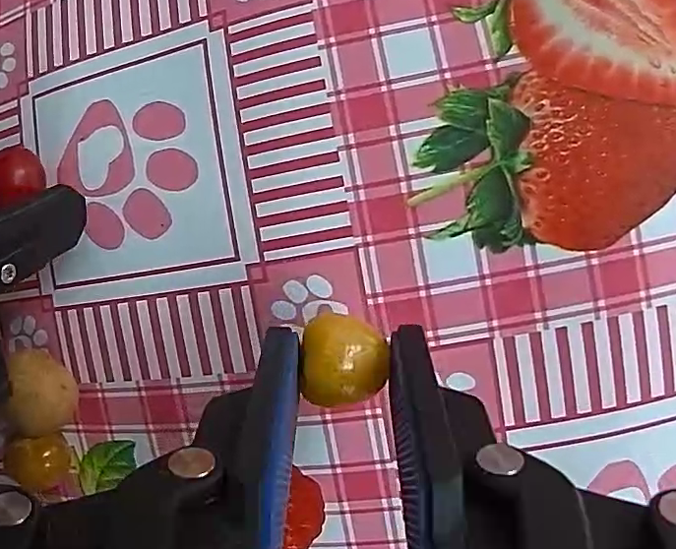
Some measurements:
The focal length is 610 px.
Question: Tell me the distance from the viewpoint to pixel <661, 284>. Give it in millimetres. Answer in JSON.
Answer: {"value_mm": 135}

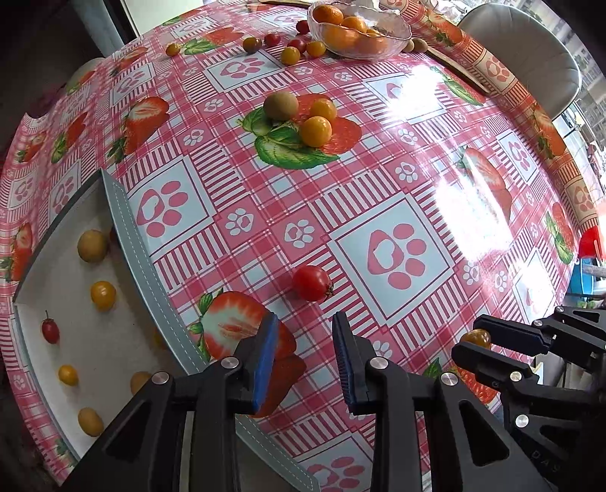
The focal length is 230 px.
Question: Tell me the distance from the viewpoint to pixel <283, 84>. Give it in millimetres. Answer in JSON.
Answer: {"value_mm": 177}

